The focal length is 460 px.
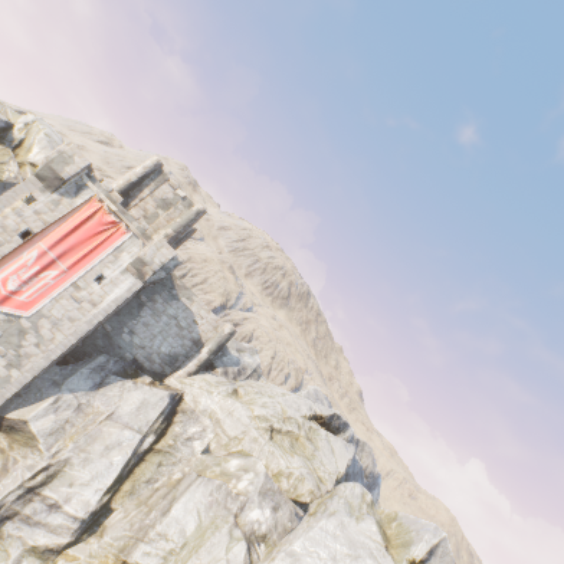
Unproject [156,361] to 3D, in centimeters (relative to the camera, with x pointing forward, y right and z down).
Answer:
(3272, -866, 568)

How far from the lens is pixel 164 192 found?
37083 millimetres

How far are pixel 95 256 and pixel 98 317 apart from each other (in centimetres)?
375

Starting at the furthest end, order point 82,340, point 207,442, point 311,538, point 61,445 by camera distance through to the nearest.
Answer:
point 82,340 > point 207,442 > point 61,445 > point 311,538

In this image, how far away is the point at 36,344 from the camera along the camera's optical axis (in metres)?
28.1

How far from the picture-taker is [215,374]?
3340 centimetres

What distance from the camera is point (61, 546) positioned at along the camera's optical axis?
2331 centimetres

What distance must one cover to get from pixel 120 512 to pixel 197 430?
250 inches

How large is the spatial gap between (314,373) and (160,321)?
162ft

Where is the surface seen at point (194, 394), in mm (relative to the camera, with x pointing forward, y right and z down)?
(31405, -5800, 7739)

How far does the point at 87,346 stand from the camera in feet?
104

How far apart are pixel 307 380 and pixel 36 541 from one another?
52709mm

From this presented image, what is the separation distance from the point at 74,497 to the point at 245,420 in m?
10.1

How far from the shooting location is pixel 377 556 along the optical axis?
21.1 meters

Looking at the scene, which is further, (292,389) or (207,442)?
(292,389)

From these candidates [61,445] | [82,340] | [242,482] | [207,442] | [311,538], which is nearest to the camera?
[311,538]

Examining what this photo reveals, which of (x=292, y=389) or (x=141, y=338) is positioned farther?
(x=292, y=389)

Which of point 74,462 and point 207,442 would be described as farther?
point 207,442

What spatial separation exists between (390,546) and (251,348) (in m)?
19.1

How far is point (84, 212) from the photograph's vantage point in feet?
97.9

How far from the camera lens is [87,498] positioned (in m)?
25.0

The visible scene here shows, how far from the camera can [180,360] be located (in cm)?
3320

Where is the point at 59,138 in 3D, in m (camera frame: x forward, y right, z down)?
(38.36, -17.21, -11.03)
